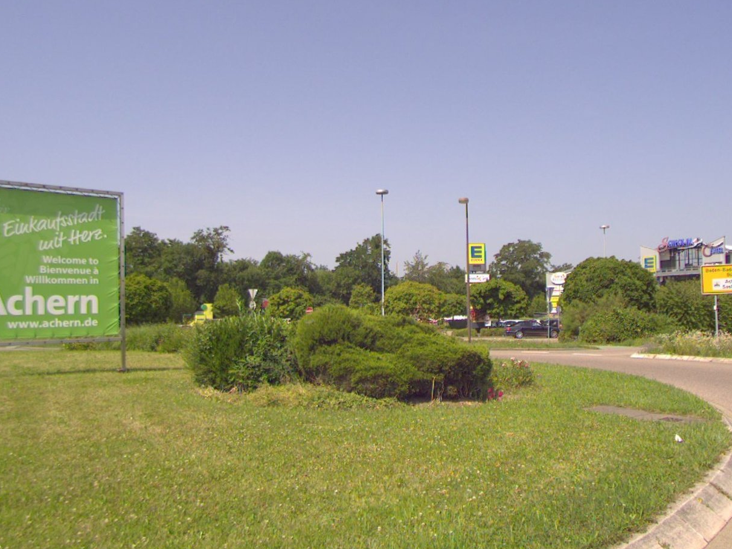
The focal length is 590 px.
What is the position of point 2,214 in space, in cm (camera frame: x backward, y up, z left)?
(-1027, 98, 619)

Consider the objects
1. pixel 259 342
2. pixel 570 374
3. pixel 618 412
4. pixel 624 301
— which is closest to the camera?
pixel 618 412

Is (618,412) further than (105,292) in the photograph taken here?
No

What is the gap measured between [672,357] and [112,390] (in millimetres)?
18351

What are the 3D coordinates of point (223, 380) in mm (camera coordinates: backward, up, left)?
(-9738, -1673, 2324)

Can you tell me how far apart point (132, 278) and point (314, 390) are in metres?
46.1

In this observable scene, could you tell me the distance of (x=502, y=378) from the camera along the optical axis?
1014cm

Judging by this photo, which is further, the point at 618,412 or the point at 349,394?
the point at 349,394

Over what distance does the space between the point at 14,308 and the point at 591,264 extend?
35.6 meters

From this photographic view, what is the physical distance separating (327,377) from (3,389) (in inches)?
179

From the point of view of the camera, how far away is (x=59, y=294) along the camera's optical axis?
35.3 feet

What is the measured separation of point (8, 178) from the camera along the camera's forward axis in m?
10.3

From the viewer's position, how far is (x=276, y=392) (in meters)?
8.41

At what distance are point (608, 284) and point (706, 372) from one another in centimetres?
2467

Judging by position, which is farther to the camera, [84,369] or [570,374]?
[570,374]

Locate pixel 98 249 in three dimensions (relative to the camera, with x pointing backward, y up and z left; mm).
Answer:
(-11166, 438, 4966)

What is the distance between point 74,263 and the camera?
35.9 ft

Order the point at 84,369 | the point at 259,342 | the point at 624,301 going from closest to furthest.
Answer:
the point at 259,342 < the point at 84,369 < the point at 624,301

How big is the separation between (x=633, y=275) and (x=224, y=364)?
3480cm

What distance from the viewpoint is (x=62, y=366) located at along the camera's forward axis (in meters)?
11.1

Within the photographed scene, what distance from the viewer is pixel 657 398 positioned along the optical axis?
8716 mm

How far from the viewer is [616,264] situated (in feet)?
126

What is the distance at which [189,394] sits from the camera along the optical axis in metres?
8.30
